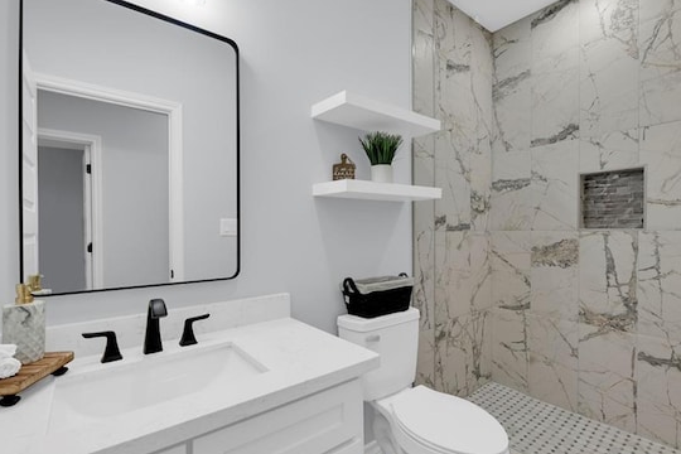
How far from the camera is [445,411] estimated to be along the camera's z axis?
4.75 ft

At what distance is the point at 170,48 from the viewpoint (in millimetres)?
1294

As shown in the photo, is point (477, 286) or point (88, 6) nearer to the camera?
point (88, 6)

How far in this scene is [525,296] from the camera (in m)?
2.49

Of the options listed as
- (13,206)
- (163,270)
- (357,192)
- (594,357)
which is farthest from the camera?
(594,357)

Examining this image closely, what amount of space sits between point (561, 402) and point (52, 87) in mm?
3012

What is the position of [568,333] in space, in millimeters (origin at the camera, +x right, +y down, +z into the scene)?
(1463, 681, 2275)

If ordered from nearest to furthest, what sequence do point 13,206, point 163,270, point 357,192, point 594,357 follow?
point 13,206, point 163,270, point 357,192, point 594,357

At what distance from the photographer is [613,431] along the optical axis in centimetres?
205

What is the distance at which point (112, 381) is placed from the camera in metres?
1.05

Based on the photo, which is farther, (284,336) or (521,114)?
(521,114)

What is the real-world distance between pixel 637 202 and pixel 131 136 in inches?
100

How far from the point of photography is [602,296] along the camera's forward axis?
83.3 inches

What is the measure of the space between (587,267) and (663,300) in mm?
396

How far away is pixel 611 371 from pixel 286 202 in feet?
6.97

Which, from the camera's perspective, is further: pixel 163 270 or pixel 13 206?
pixel 163 270

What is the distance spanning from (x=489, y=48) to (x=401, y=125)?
1457mm

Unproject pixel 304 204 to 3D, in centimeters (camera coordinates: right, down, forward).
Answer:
(-16, -10, 162)

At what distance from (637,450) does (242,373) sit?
2.16 metres

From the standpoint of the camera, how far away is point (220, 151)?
1384mm

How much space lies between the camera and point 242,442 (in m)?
0.84

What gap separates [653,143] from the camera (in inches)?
74.6

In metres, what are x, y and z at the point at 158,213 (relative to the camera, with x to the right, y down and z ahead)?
(-0.63, -0.05, 1.30)
